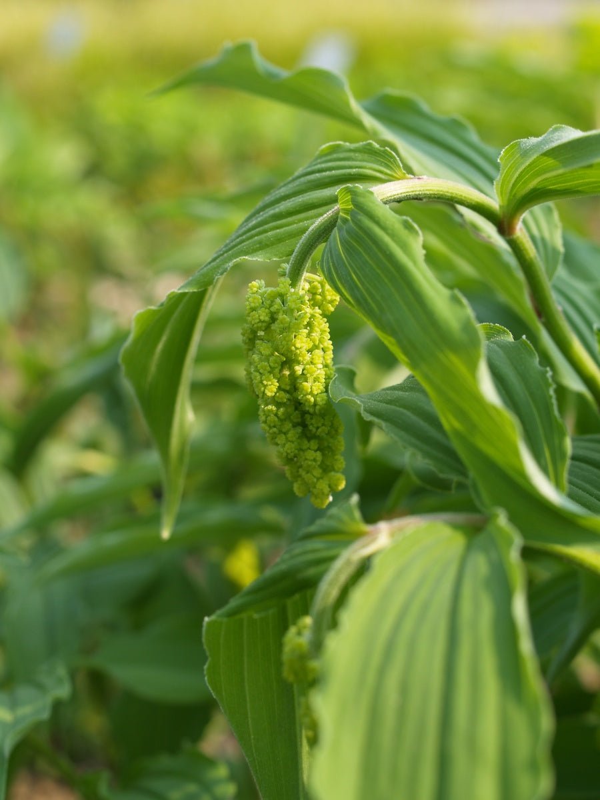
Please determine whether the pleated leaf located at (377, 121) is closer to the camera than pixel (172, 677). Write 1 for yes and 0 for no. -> 1
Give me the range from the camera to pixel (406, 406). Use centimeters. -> Around 29.2 centimeters.
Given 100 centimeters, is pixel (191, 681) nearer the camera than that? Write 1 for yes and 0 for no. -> 1
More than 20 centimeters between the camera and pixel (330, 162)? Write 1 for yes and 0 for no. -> 1
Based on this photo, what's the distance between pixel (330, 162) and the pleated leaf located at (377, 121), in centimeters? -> That's roughly 8.9 centimeters.
